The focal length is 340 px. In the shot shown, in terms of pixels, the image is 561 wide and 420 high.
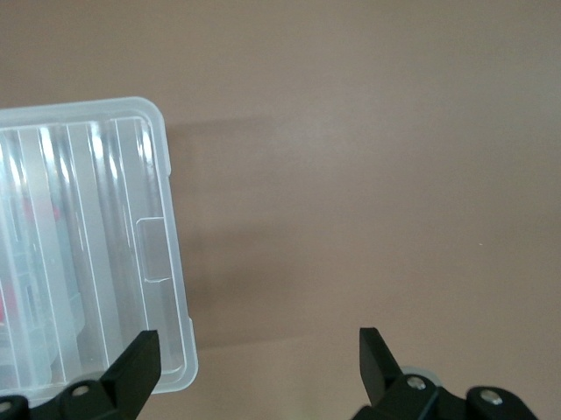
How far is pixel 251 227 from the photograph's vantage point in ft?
2.071

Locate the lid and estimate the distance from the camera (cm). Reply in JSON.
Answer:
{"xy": [96, 236], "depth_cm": 61.1}

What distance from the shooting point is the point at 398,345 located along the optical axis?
66.7cm

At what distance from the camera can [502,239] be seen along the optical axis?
653 millimetres

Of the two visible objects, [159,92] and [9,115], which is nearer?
[9,115]

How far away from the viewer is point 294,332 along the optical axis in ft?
2.149

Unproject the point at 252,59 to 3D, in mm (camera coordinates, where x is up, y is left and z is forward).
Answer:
(269, 54, 599)

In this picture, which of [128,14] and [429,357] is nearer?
[128,14]

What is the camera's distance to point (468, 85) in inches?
24.41

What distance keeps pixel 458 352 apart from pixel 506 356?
101 mm

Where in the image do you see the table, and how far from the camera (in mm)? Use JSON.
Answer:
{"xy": [368, 175], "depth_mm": 630}

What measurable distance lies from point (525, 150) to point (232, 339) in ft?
2.179

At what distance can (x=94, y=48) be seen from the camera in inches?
23.03

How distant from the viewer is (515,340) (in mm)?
676

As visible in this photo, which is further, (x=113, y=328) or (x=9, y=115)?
(x=113, y=328)

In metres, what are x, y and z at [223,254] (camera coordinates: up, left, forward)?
(-0.080, 0.111, 0.634)

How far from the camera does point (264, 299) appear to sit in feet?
2.120

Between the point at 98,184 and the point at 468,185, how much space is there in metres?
0.681

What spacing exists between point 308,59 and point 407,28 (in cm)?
18.6
